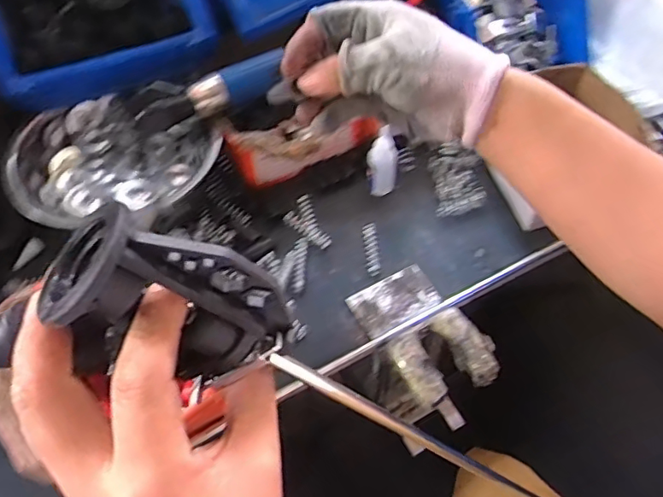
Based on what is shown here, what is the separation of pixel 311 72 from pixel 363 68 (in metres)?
0.038

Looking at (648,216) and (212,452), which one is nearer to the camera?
(212,452)

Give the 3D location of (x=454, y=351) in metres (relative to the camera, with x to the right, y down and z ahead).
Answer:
(0.104, 0.087, 0.452)

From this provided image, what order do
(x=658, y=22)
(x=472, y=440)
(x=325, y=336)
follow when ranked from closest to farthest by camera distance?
(x=325, y=336), (x=658, y=22), (x=472, y=440)

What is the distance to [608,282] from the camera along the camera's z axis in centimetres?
37.0

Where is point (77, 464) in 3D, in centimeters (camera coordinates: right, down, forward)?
(-8.9, 7.6, 19.8)

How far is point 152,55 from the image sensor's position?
53.3 cm

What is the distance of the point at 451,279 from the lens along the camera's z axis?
0.518 m

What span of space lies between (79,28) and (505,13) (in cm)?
46.6

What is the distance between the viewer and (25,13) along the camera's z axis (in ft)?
1.778

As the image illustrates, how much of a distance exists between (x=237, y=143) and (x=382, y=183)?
0.486 ft

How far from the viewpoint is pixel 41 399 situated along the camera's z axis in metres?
0.195

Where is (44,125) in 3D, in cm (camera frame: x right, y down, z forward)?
(-27.0, -11.6, 53.5)

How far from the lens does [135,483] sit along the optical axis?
192mm

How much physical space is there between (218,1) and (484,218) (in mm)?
333

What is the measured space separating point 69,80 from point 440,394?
0.439m

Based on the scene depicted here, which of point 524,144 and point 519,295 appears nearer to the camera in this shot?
point 524,144

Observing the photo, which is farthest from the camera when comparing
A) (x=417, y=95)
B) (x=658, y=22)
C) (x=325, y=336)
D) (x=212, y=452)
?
(x=658, y=22)

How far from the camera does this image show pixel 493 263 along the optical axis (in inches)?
20.48

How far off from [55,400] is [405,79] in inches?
9.57

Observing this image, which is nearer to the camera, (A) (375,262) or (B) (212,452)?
(B) (212,452)

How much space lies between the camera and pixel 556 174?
1.090ft

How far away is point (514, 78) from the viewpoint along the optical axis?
1.054ft
